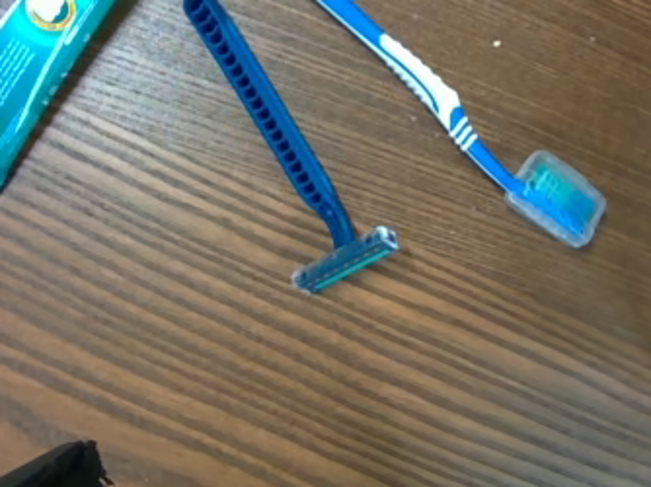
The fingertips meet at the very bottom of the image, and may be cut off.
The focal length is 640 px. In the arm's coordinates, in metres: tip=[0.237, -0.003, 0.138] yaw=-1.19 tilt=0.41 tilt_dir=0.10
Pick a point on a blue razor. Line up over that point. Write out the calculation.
Blue razor: at (359, 252)
Going straight down, the gripper lands at: (360, 312)
Gap right in the picture ≈ -0.001 m
Gap up in the picture ≈ 0.024 m
Picture right, in the arm's axes = (cos(yaw), sin(yaw)) = (cos(-1.19), sin(-1.19)) = (0.372, -0.928)
Picture up, in the arm's axes = (-sin(yaw), cos(yaw)) = (0.928, 0.372)
Move = gap right · picture right + gap up · picture up = -0.001 · (0.372, -0.928) + 0.024 · (0.928, 0.372) = (0.022, 0.010) m
Target = tip + move = (0.237, -0.003) + (0.022, 0.010) = (0.259, 0.007) m
Distance to move = √(0.022² + 0.010²) = 0.024 m
Already lined up (within 0.02 m)? 0.024 ≥ 0.02, so no
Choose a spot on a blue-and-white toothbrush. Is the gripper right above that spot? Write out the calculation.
Blue-and-white toothbrush: at (554, 197)
Going straight down, the gripper lands at: (360, 312)
Gap right in the picture ≈ 0.070 m
Gap up in the picture ≈ 0.044 m
Picture right, in the arm's axes = (cos(yaw), sin(yaw)) = (cos(-1.19), sin(-1.19)) = (0.372, -0.928)
Picture up, in the arm's axes = (-sin(yaw), cos(yaw)) = (0.928, 0.372)
Move = gap right · picture right + gap up · picture up = 0.070 · (0.372, -0.928) + 0.044 · (0.928, 0.372) = (0.067, -0.049) m
Target = tip + move = (0.237, -0.003) + (0.067, -0.049) = (0.304, -0.052) m
Distance to move = √(0.067² + (-0.049)²) = 0.083 m
Lined up (within 0.02 m)? 0.083 ≥ 0.02, so no
